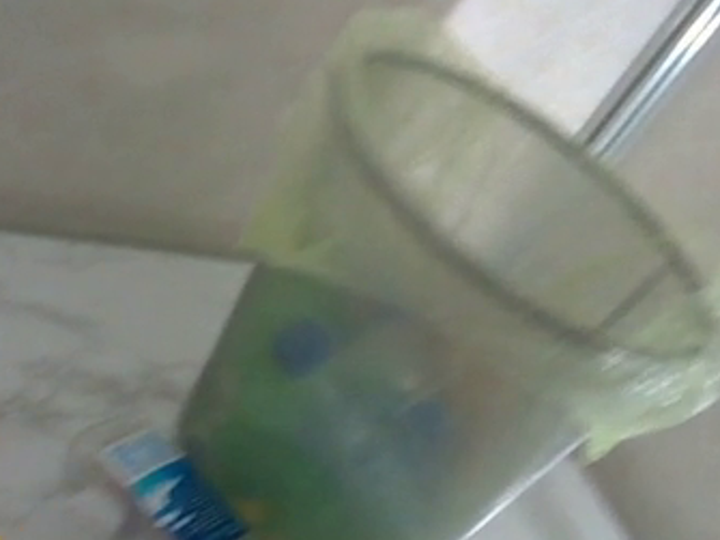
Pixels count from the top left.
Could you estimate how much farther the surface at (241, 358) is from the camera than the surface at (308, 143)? around 0.07 meters
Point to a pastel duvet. I don't see a pastel duvet.
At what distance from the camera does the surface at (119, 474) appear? around 0.48 meters
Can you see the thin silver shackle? no
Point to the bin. (456, 347)
